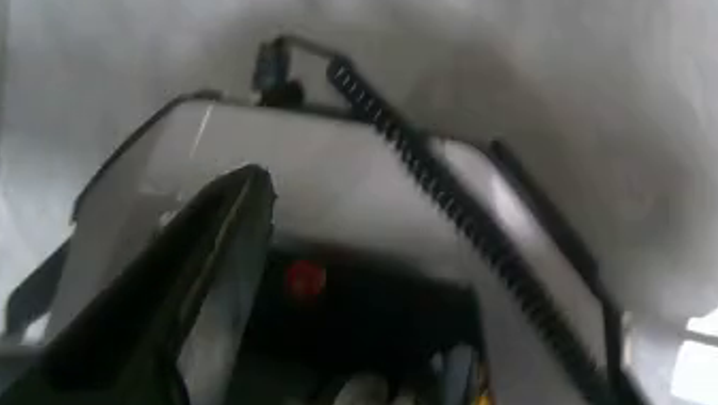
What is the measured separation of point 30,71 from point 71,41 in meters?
0.074

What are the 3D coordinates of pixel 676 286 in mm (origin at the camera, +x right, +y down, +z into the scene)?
(332, 89, 685)

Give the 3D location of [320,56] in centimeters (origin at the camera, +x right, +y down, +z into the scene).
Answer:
(-3.9, -16.0, 78.2)

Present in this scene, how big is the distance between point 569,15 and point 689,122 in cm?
16.1

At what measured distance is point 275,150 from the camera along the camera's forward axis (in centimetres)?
50.7

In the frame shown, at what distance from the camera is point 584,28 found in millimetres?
670

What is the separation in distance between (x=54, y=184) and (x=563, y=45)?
2.193 ft

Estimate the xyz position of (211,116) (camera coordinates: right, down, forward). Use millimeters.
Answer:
(-102, -62, 525)

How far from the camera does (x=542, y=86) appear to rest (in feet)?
2.285

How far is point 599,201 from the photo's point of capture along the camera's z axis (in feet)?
2.285

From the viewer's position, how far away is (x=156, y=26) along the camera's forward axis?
0.859 meters

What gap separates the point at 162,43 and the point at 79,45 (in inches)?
4.51

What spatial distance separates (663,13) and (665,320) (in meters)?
0.319

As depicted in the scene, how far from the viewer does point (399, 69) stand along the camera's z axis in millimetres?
753

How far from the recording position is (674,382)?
2.314 feet

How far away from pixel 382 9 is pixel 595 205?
0.308 meters

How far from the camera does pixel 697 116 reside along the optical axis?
2.116ft

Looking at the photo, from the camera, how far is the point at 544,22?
2.244 feet
